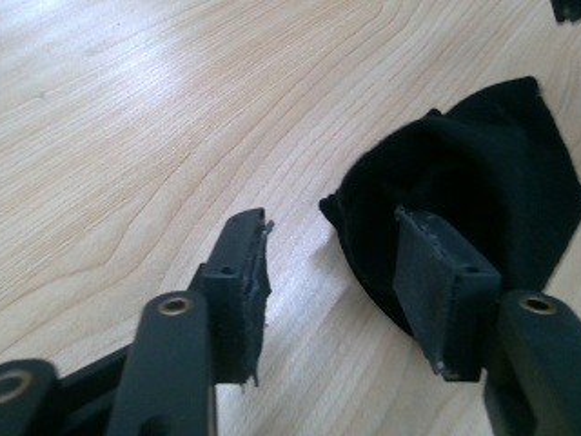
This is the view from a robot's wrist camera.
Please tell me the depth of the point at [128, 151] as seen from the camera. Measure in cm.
17.5 cm
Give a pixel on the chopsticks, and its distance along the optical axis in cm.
not in the image
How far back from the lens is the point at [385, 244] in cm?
10.8 cm
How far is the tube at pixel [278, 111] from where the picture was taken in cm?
tube not found
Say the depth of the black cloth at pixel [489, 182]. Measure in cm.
8.9 cm
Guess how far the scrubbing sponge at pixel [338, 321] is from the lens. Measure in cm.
scrubbing sponge not visible
